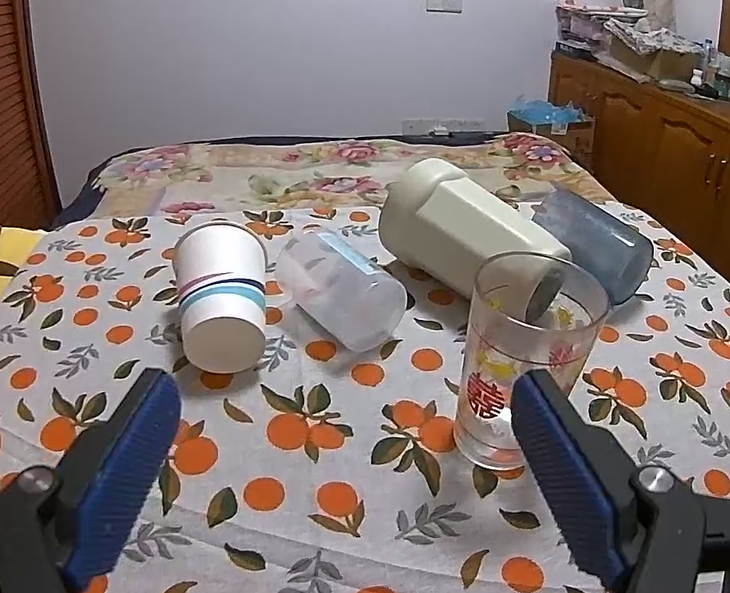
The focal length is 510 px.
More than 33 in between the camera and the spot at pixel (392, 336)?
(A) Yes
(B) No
(B) No
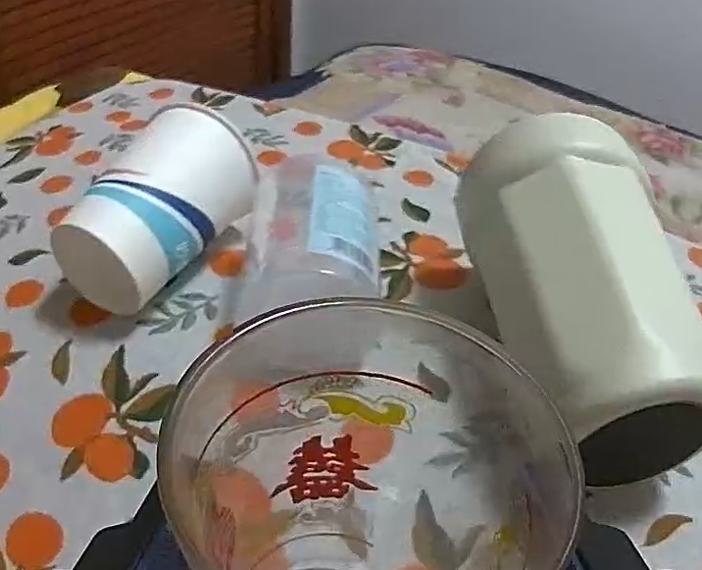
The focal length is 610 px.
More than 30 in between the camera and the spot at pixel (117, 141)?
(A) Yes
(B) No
(B) No
